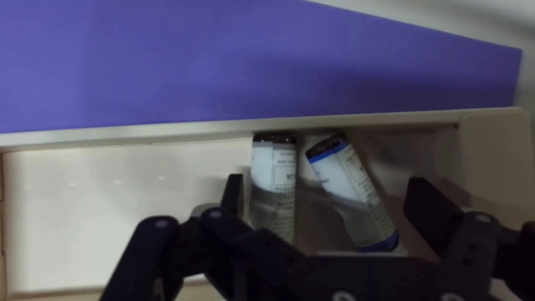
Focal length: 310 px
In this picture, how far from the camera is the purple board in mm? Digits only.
174
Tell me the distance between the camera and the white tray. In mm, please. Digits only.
170
